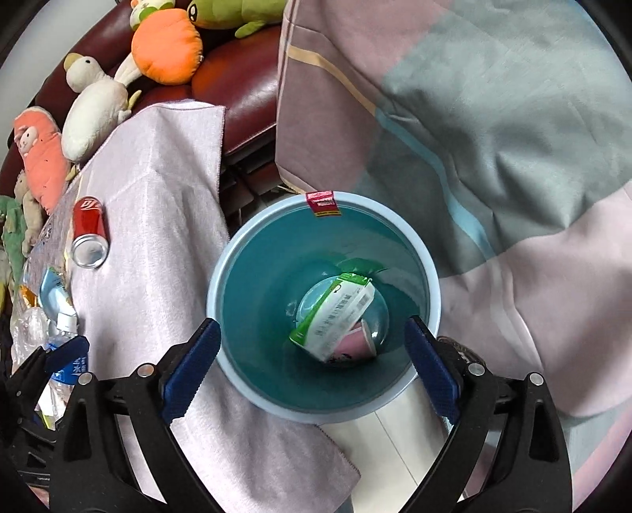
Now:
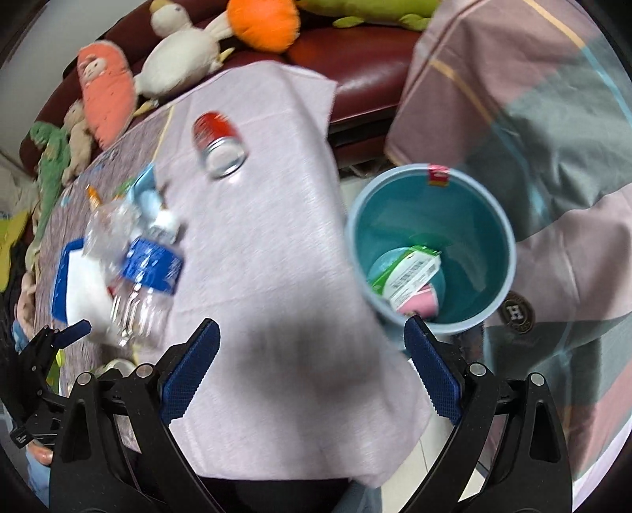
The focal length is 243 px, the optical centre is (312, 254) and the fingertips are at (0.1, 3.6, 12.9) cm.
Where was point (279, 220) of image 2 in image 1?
[130, 317]
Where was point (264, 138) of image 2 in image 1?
[122, 217]
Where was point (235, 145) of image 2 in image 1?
[94, 239]
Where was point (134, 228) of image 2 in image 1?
[47, 330]
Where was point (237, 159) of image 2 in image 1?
[101, 250]
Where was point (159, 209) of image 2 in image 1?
[63, 306]
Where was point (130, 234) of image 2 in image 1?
[45, 337]
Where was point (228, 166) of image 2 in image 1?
[96, 259]
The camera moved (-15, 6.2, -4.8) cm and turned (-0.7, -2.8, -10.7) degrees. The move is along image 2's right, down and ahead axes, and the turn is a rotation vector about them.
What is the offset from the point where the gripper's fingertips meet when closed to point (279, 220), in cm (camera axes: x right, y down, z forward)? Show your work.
Match in image 1: (130, 317)
Lens distortion: too large to triangulate
Depth ≈ 24.7 cm
Right of the camera = (x − centre x) × depth ÷ focal length = (279 − 312) × 24.7 ÷ 243 = -3.4 cm
Down from the camera = (y − centre y) × depth ÷ focal length = (220 − 254) × 24.7 ÷ 243 = -3.5 cm
From the fingertips = (right, down, depth) − fingertips = (-3.4, -3.5, 24.7) − (0.1, 3.6, 12.9) = (-3.5, -7.1, 11.8) cm
Would closing now pinch that exact spot? no
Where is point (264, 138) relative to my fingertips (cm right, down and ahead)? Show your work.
Match in image 1: (122, 217)
Lens distortion: too large to triangulate
Depth ≈ 29.5 cm
Right of the camera ≈ -6.5 cm
Down from the camera ≈ -15.5 cm
From the fingertips = (right, down, depth) − fingertips = (-6.5, -15.5, 29.5) − (0.1, 3.6, 12.9) = (-6.6, -19.1, 16.6) cm
Would closing now pinch that exact spot? no
